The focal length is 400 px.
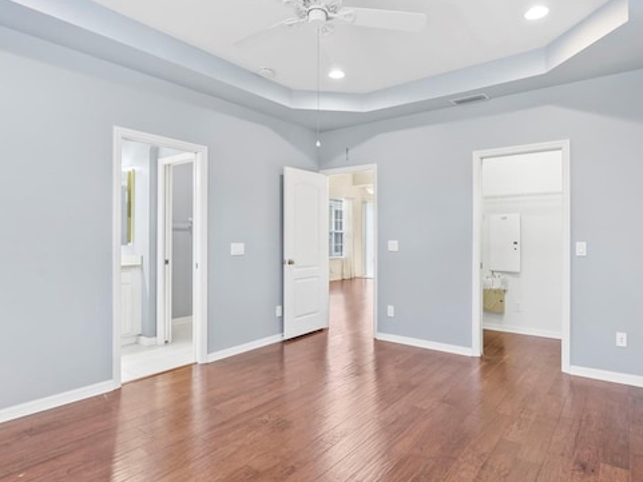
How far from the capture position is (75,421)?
9.27 feet

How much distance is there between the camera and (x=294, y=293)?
5.02 m

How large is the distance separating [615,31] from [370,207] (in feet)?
31.2

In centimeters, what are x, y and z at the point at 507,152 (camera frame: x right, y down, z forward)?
(190, -90, 405)

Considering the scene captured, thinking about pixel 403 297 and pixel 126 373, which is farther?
pixel 403 297

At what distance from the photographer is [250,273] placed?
4.65 meters

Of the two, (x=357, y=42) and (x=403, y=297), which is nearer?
(x=357, y=42)

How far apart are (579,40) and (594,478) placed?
3.01 m

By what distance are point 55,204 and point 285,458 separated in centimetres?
247

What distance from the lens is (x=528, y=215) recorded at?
5.08 meters

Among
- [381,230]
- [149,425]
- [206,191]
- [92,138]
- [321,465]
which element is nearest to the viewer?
[321,465]

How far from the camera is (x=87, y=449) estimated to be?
2.46m

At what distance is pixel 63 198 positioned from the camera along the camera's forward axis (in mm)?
3134

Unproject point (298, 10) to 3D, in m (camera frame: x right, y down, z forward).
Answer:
(-0.13, -1.40, 2.47)

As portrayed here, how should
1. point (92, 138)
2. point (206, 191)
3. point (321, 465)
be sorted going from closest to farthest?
point (321, 465)
point (92, 138)
point (206, 191)

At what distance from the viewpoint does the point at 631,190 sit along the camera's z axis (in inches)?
133

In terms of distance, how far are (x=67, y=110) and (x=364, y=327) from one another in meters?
4.18

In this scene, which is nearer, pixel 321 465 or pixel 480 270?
pixel 321 465

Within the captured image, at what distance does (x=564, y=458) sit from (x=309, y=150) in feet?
14.1

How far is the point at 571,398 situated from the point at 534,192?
2797 millimetres

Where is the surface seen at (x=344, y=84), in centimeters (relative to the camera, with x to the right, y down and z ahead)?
(25, -168, 436)

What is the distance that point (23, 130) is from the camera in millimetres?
2936

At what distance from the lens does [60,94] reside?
10.2 ft
